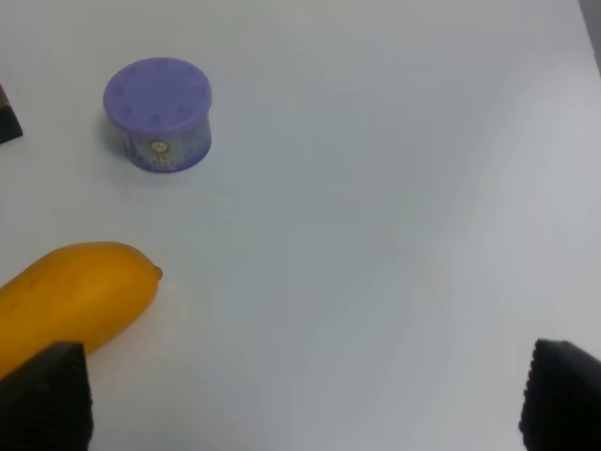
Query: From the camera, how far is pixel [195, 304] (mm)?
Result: 423 millimeters.
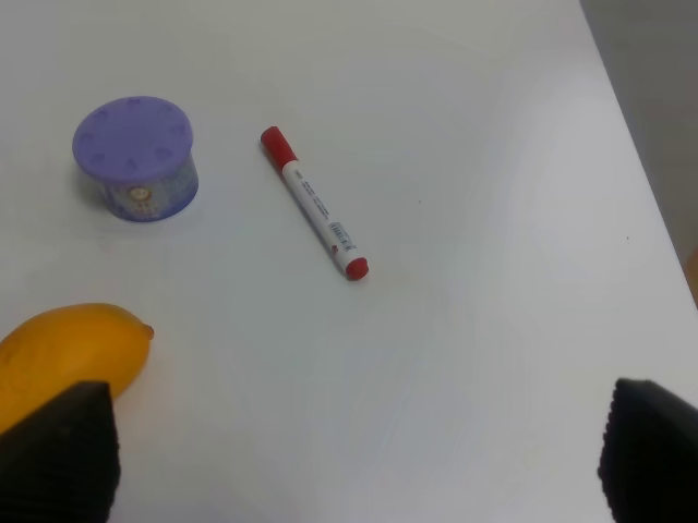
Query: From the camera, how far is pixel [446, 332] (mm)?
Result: 432 millimeters.
